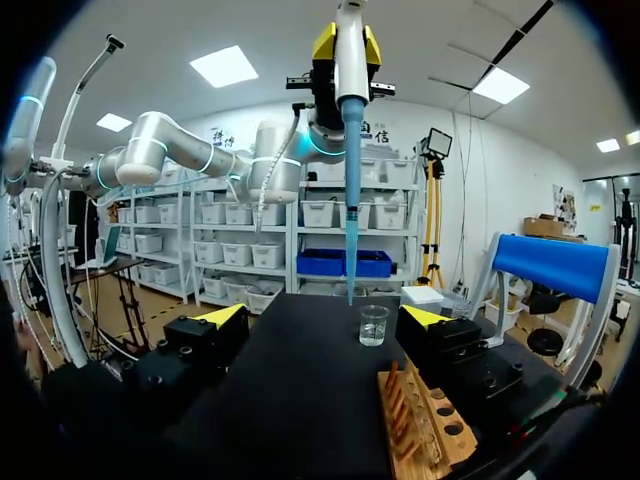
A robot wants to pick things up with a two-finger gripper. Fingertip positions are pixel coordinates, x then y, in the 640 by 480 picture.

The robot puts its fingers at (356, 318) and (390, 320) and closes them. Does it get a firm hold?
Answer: Yes

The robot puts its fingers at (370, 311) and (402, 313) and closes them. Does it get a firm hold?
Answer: No

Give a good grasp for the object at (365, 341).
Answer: [[355, 321], [391, 324]]

